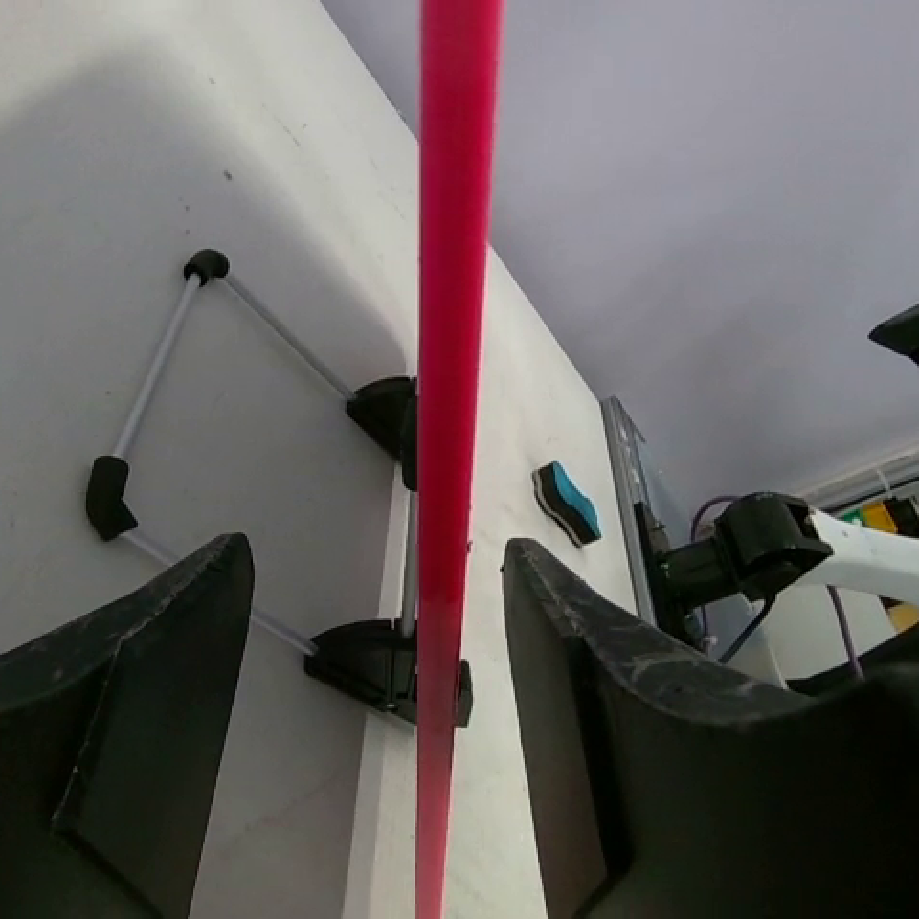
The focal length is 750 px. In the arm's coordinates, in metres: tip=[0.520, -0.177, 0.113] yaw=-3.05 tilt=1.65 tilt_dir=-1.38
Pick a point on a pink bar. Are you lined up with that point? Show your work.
Pink bar: pixel (473, 52)
Where the gripper would land if lowered vertically: (79, 702)
Error right in the image ≈ -0.070 m (as if seen from straight overhead; perspective puts the point's pixel right of the landing spot)
Error up in the image ≈ -0.033 m (as if seen from straight overhead; perspective puts the point's pixel above the landing spot)
Image right, in the arm's axes = (cos(yaw), sin(yaw)) = (cos(-3.05), sin(-3.05)) = (-0.996, -0.091)
Image up, in the arm's axes = (-sin(yaw), cos(yaw)) = (0.091, -0.996)
Move = error right × image right + error up × image up = -0.070 × (-0.996, -0.091) + (-0.033) × (0.091, -0.996) = (0.067, 0.039) m
Target = tip + move = (0.520, -0.177) + (0.067, 0.039) = (0.587, -0.138) m
Length of the move = √(0.067² + 0.039²) = 0.078 m
Lined up (within 0.02 m)? 0.078 ≥ 0.02, so no
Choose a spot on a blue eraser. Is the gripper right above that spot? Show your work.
Blue eraser: pixel (558, 496)
Where the gripper would land if lowered vertically: (79, 702)
Error right in the image ≈ 0.298 m
Error up in the image ≈ 0.294 m
Image right, in the arm's axes = (cos(yaw), sin(yaw)) = (cos(-3.05), sin(-3.05)) = (-0.996, -0.091)
Image up, in the arm's axes = (-sin(yaw), cos(yaw)) = (0.091, -0.996)
Move = error right × image right + error up × image up = 0.298 × (-0.996, -0.091) + 0.294 × (0.091, -0.996) = (-0.270, -0.320) m
Target = tip + move = (0.520, -0.177) + (-0.270, -0.320) = (0.250, -0.497) m
Length of the move = √((-0.270)² + (-0.320)²) = 0.419 m
Lined up (within 0.02 m)? 0.419 ≥ 0.02, so no
